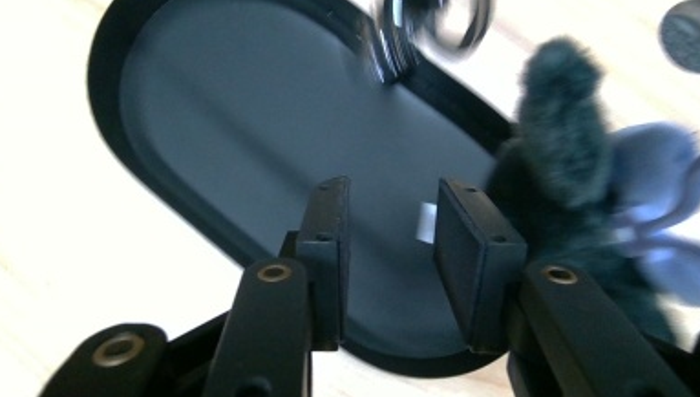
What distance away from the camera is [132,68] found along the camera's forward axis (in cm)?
25.9

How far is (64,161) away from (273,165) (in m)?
0.13

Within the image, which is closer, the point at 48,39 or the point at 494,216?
the point at 494,216

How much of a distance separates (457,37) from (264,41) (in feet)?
0.41

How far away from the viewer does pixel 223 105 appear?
0.25m

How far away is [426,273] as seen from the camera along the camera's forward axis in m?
0.24

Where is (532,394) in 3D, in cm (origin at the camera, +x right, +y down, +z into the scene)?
(3.2, 3.4, 6.8)

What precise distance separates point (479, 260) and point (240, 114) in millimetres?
210

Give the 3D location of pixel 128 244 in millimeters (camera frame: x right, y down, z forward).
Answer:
(-137, 28, 249)

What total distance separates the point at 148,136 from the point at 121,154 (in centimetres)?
2.1

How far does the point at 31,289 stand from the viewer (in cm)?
24.9

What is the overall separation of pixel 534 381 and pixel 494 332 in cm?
1.2

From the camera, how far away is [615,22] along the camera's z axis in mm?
250

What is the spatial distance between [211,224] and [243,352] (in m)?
0.21

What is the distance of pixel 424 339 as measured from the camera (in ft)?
0.77

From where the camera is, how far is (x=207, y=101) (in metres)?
0.26

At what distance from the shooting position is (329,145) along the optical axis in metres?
0.25

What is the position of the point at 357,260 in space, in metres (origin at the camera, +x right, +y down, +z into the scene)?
(0.005, 0.037, 0.240)

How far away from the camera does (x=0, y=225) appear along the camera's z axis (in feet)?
0.84

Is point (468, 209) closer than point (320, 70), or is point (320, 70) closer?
point (468, 209)

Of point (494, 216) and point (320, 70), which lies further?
point (320, 70)
